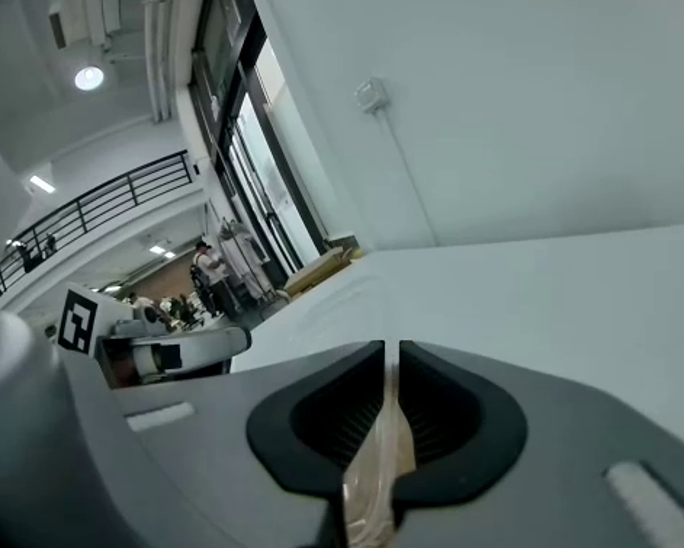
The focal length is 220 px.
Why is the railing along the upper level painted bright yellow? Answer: The railing on the upper level is actually black, not yellow.
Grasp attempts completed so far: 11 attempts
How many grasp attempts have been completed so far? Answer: 11 attempts
Judge whether the point at pixel 372,92 lies more than 30 centimetres away from the camera. Answer: yes
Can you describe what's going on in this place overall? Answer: A gripper with black fingers is held over a bare white surface beside a plain pale wall. Behind it is a tall indoor space with a railed upper level, large dark-framed windows or doors, and a few people in the distance. The whole view is tilted, so the room appears to lean.
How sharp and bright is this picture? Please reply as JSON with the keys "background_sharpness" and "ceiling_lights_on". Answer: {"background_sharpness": "soft", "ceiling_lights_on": true}
whats closer to the camera the surface at 269,276 or the surface at 509,172 Answer: the surface at 509,172
